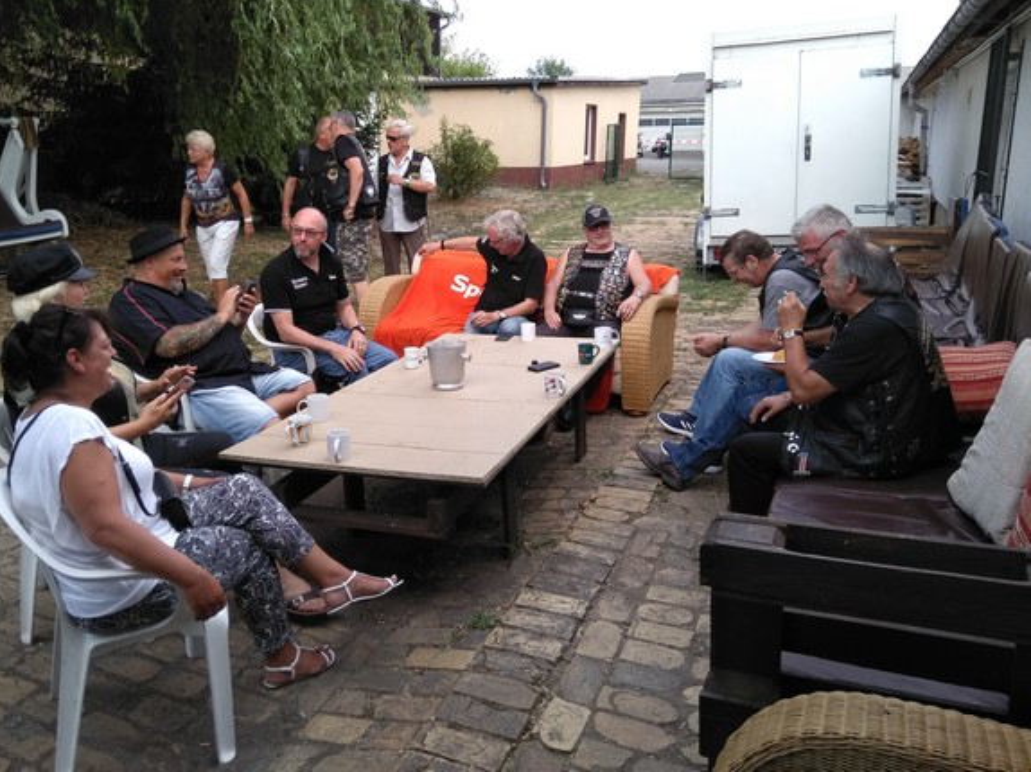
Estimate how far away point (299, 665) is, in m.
2.27
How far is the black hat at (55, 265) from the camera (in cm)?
233.0
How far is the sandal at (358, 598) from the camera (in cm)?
206.0
